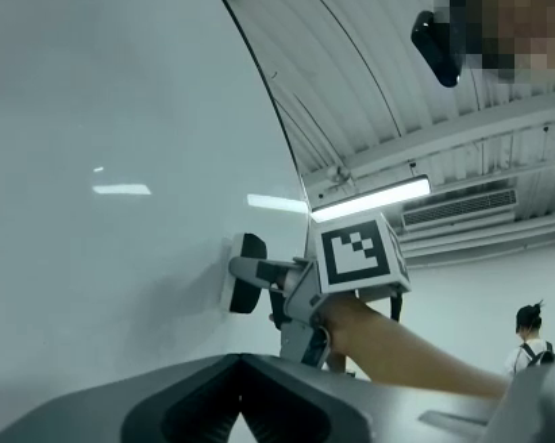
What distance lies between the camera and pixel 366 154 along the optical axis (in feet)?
5.277

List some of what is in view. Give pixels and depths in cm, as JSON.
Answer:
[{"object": "eraser", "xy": [246, 293], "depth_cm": 25.1}]

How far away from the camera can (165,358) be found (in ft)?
0.485

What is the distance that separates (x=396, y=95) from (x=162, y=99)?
159.6 centimetres

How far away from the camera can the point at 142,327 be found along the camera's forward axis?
13.1 cm

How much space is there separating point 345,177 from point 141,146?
4.856 feet

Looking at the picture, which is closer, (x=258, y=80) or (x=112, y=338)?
(x=112, y=338)

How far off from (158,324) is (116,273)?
65 millimetres

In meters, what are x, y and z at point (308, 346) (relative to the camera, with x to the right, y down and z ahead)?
(0.033, 0.117, 0.173)

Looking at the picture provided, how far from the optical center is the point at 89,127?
0.342 ft

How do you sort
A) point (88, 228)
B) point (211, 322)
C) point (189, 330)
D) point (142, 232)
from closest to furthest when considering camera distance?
point (88, 228)
point (142, 232)
point (189, 330)
point (211, 322)

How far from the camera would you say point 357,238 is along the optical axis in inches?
6.99

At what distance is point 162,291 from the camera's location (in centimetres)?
15.8

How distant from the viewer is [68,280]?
0.084m

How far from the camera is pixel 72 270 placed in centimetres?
8.7

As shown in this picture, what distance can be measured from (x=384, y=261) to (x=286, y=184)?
1.303 ft

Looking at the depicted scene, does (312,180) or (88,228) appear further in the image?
(312,180)

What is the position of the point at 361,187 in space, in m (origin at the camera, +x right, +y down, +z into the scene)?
(0.790, -0.336, 1.933)
